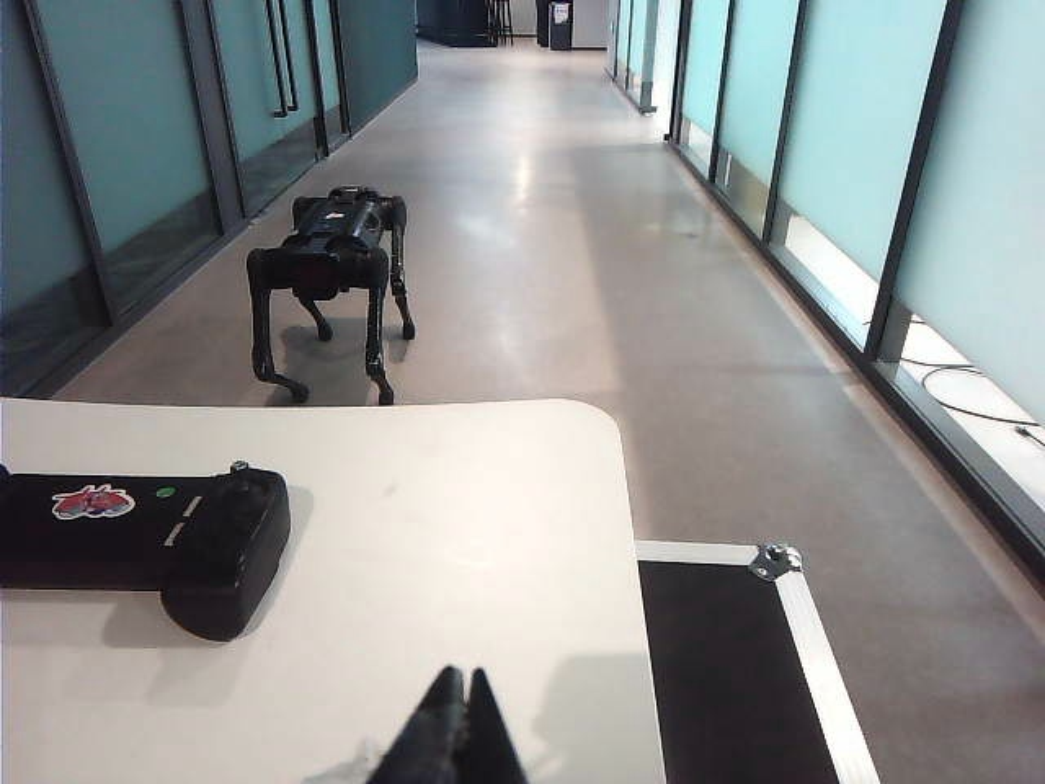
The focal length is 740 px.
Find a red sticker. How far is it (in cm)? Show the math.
Location: (92, 502)
Opposite edges: (55, 502), (132, 499)
Apparent size = sqrt((132 - 55)^2 + (502 - 499)^2) = 77 px
True size: about 4.3 cm
Depth = focal length * true size / apparent size = 740 * 4.3 / 77 = 41.3 cm
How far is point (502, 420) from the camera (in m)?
0.575
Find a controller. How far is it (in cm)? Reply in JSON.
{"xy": [201, 539], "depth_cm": 38.7}
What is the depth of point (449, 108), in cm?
603.9
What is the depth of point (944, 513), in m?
1.619
